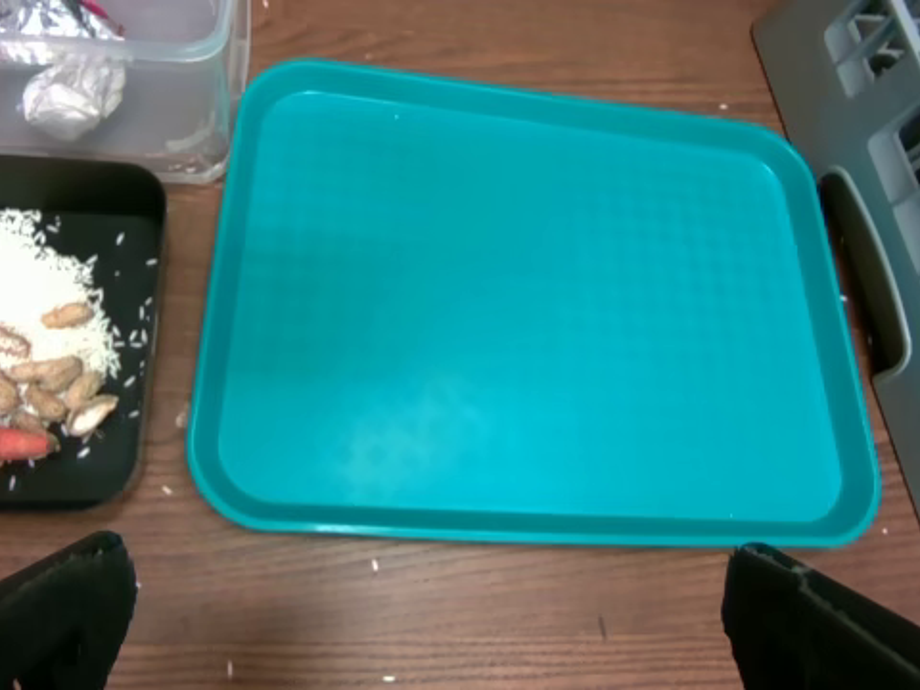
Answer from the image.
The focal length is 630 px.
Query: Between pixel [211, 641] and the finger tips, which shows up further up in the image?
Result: the finger tips
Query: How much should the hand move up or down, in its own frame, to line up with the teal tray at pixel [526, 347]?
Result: down: 0.098 metres
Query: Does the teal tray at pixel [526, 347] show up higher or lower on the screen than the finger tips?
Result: higher
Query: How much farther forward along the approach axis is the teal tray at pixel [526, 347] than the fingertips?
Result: about 0.275 metres
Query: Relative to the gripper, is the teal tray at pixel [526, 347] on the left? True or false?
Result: false
